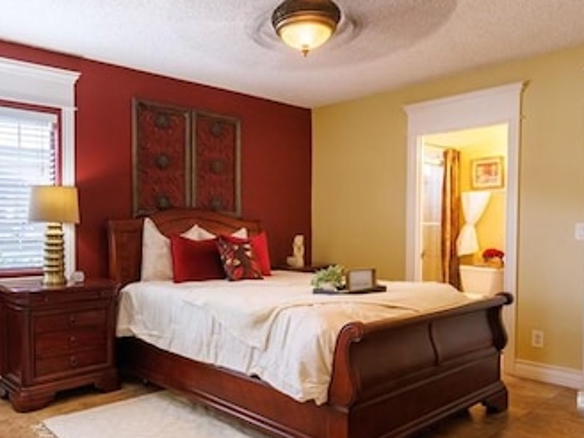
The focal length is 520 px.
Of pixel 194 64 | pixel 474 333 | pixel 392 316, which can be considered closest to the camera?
pixel 392 316

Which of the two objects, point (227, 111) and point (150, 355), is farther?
point (227, 111)

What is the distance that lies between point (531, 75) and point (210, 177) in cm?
268

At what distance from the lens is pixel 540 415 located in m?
3.36

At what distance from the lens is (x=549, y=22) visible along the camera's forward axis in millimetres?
3563

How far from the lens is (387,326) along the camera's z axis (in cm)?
243

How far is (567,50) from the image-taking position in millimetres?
4121

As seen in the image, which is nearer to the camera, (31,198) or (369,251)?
(31,198)

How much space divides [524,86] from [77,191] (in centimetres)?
347

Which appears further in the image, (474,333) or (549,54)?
(549,54)

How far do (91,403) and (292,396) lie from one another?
1628 mm

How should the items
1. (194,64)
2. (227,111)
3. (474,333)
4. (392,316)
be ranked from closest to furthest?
1. (392,316)
2. (474,333)
3. (194,64)
4. (227,111)

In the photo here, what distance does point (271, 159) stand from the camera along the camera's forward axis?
5.33 m

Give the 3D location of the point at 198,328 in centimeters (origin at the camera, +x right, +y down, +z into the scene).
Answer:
(-56, 65, 296)

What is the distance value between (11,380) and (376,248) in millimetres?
3402

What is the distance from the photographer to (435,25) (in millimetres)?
3483

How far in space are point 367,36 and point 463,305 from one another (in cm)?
181

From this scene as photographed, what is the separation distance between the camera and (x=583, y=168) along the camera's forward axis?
404 centimetres

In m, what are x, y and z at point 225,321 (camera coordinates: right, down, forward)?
(-0.37, 0.56, 2.76)

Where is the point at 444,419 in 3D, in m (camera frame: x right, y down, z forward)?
(0.82, 1.11, 2.95)

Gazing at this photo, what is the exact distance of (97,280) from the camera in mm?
3741

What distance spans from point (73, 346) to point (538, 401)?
312cm

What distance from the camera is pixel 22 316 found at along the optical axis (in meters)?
3.06
